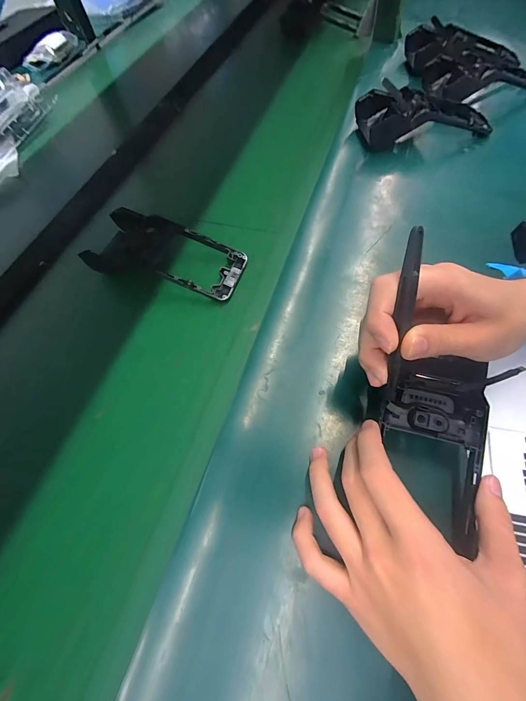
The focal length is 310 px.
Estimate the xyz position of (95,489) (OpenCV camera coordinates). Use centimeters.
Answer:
(-15.1, 12.5, 27.8)

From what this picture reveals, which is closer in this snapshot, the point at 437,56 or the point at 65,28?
the point at 437,56

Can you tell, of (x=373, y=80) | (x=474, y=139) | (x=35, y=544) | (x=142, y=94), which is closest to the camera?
(x=35, y=544)

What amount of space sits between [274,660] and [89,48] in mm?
1165

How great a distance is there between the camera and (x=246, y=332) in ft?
1.06

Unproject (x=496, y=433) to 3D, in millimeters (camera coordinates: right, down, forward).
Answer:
(189, 67, 249)

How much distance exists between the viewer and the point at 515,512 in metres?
0.23

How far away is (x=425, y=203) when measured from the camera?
0.38 m

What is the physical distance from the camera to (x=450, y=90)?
45.1cm

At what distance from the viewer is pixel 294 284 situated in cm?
33.8

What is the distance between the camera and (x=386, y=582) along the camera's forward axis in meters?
0.17

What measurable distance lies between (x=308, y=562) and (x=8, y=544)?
24.7cm

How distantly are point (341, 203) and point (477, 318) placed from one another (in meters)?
0.25

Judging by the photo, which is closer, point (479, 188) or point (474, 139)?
point (479, 188)

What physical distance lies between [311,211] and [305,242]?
0.184 feet

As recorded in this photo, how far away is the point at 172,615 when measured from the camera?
206mm

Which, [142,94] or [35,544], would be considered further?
[142,94]

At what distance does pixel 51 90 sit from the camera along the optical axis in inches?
24.19

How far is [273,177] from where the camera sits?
0.46 metres

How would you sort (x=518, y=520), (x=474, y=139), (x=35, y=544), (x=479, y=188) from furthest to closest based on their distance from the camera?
(x=474, y=139) > (x=479, y=188) > (x=35, y=544) > (x=518, y=520)

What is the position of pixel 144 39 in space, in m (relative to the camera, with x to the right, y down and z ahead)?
(-0.318, -0.834, 0.826)

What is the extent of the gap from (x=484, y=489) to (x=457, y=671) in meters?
0.10

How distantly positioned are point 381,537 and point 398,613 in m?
0.04
